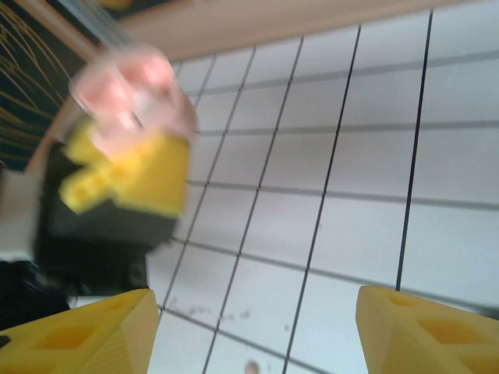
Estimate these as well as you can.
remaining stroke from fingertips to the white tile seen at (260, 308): 205 mm.
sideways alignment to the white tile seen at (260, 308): 11 mm right.
